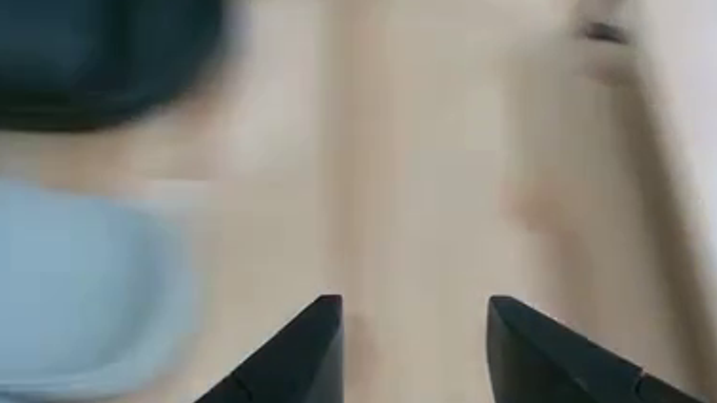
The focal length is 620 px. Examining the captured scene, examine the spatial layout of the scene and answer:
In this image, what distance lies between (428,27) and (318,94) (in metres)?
0.082

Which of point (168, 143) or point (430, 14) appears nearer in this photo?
point (168, 143)

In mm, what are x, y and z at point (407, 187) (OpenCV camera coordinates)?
(25, -7, 306)

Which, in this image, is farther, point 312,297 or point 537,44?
point 537,44

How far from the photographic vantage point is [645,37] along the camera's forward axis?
311 millimetres

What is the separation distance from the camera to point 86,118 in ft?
0.943

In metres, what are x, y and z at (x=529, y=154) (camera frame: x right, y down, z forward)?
(0.090, -0.024, 0.324)

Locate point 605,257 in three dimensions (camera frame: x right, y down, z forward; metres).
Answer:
(0.121, 0.027, 0.300)

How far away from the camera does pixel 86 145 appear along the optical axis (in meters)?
0.296

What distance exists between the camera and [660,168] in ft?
0.924

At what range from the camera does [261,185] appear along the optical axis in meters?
0.297

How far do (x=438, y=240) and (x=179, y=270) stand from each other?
11.9cm

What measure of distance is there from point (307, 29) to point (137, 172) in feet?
0.406

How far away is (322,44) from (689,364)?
24.4 centimetres

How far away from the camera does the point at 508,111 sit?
1.104ft

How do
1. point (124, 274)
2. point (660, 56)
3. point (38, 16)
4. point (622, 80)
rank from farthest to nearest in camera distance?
point (622, 80)
point (660, 56)
point (38, 16)
point (124, 274)

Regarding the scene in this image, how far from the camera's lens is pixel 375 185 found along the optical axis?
11.98 inches

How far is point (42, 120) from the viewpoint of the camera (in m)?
0.284

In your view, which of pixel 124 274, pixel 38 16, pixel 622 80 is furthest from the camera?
pixel 622 80

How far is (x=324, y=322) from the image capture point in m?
0.093

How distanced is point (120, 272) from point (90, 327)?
0.023m

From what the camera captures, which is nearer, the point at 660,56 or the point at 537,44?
the point at 660,56

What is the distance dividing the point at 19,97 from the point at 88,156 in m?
0.038
